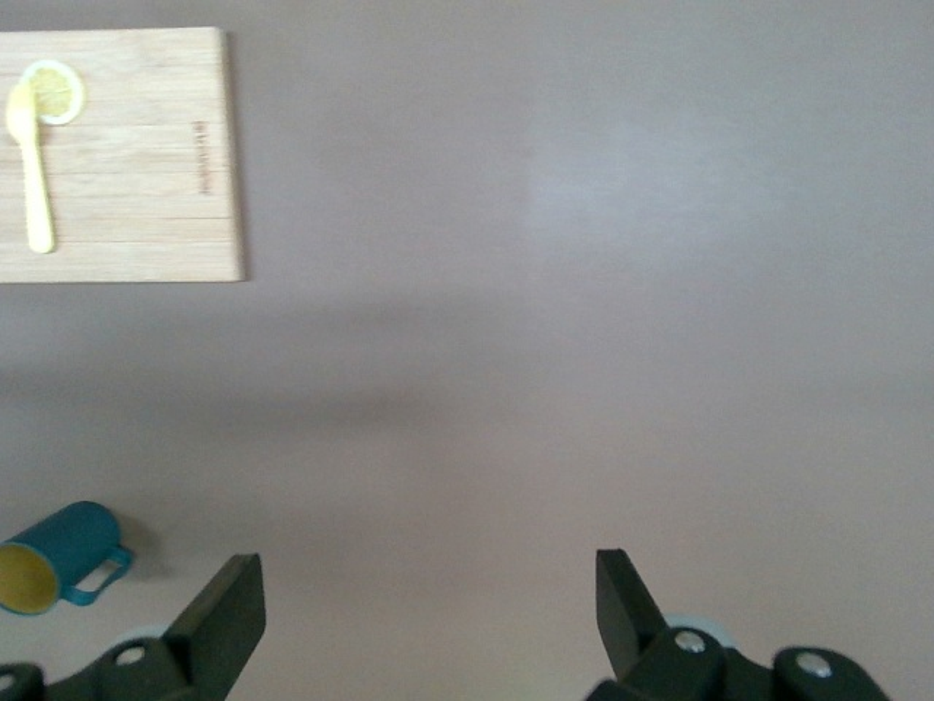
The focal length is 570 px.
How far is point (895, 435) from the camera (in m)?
0.566
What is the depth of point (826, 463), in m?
0.577
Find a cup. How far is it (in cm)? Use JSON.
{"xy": [47, 561], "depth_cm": 56.2}
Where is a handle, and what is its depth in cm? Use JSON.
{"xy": [40, 232], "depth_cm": 56.5}
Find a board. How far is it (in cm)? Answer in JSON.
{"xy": [140, 178], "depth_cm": 55.3}
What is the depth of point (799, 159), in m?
0.524
